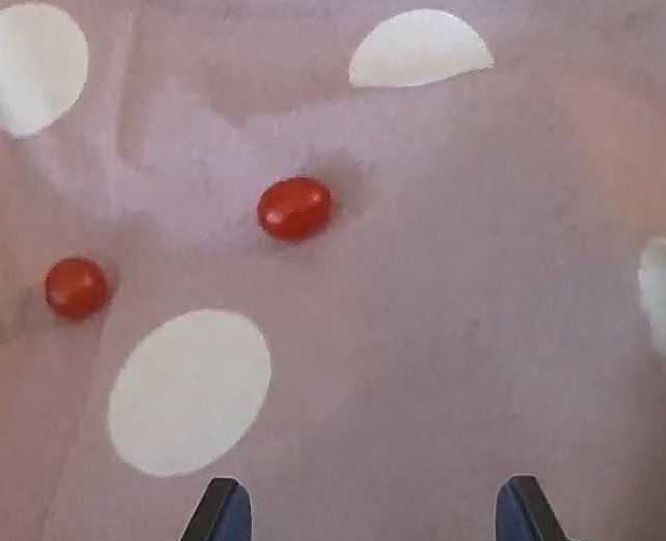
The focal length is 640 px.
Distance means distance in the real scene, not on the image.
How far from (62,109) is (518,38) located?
223mm

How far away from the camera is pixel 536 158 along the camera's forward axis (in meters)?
0.224

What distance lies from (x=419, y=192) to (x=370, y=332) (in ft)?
0.212

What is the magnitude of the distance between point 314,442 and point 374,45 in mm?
192

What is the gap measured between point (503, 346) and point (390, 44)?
166 mm

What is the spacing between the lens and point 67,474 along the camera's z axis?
21.8cm

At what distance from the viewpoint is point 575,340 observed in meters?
0.182

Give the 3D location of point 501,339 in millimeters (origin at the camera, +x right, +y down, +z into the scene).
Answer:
(55, 22, 201)

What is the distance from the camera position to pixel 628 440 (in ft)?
0.504

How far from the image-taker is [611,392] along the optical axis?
0.164m

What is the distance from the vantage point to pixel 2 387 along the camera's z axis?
25.5cm

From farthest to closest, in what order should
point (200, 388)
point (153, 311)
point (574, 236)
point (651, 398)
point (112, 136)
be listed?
point (112, 136)
point (153, 311)
point (200, 388)
point (574, 236)
point (651, 398)

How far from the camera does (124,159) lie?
28.3cm

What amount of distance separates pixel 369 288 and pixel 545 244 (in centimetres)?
6.7

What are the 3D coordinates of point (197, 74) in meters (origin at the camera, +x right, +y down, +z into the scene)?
(-0.065, -0.094, 0.291)

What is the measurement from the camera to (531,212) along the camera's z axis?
21.6 cm

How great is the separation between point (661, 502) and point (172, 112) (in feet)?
0.829

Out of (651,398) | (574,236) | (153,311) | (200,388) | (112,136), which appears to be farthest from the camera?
(112,136)

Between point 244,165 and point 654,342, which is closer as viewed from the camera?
point 654,342

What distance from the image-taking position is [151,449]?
216 mm

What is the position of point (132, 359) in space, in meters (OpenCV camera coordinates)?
(-0.081, 0.035, 0.246)

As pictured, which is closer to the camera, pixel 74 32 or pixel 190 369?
pixel 190 369
